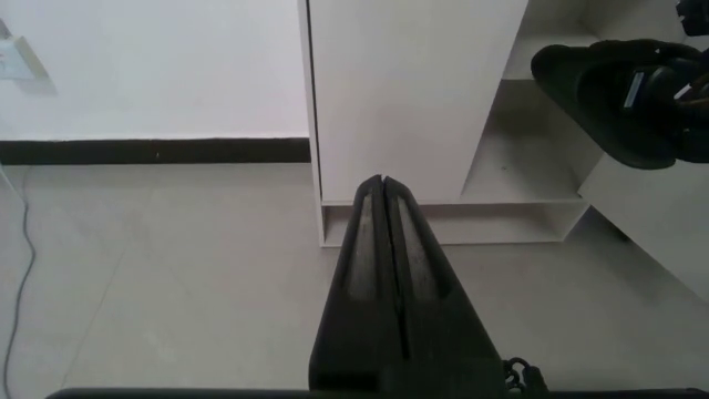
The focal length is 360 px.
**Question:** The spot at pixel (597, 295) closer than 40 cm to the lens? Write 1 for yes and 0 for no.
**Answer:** 0

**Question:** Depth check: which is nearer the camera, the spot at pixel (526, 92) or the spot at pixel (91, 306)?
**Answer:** spot at pixel (91, 306)

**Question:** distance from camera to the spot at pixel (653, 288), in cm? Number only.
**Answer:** 79.2

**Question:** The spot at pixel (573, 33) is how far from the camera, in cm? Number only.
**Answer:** 68.3

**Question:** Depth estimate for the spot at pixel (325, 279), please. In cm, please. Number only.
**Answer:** 75.9

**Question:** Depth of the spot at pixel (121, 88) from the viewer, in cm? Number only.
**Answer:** 79.4

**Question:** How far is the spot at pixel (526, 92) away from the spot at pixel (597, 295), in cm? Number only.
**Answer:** 48.8

